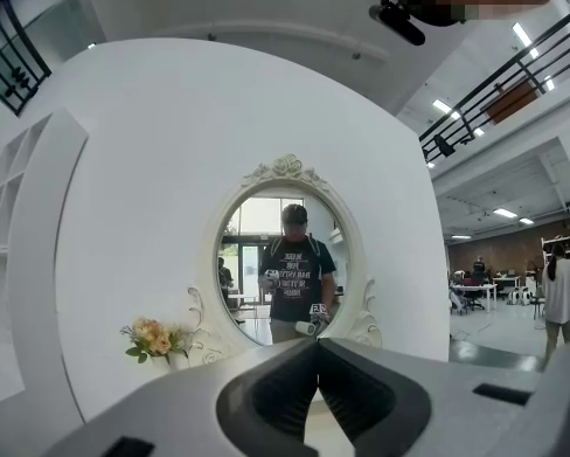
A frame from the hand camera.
[INFO] range to the spot at pixel (193, 106) (inches): 26.2
[INFO] closer to viewer the spot at pixel (211, 347) vs the spot at pixel (466, 202): spot at pixel (211, 347)
[INFO] the spot at pixel (168, 279) or the spot at pixel (335, 187) farther away: spot at pixel (335, 187)
[INFO] depth of the spot at pixel (289, 227) (inches): 24.0
[INFO] the spot at pixel (300, 267) z distance from camera (inches): 23.0
[INFO] the spot at pixel (168, 279) distance from the spot at pixel (335, 187) (inches): 25.2
